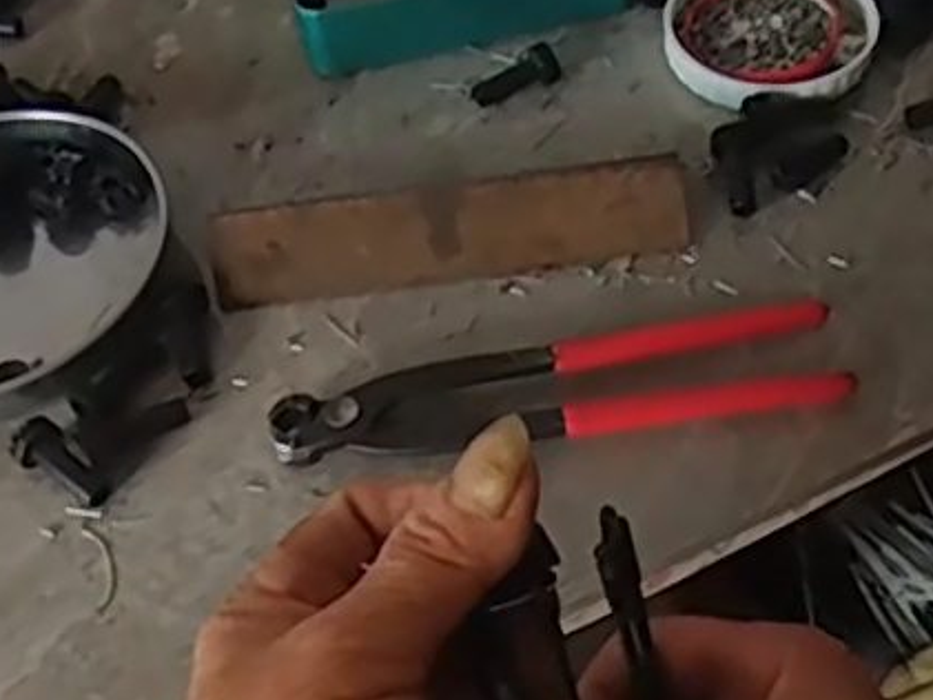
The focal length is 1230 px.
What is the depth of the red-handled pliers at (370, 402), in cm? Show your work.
Edges: (279, 455), (852, 376)
Actual size across the line of sight ≈ 20.2 cm
Apparent size = √((852 − 279)² + (455 − 376)²) = 578 px
Distance from the camera = focal length × actual size / apparent size = 1230 × 20.2 / 578 = 43.0 cm
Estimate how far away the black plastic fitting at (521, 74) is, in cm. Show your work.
Edges: (478, 106), (555, 54)
Actual size across the line of sight ≈ 4.0 cm
Apparent size = √((555 − 478)² + (106 − 54)²) = 93 px
Distance from the camera = focal length × actual size / apparent size = 1230 × 4.0 / 93 = 52.9 cm
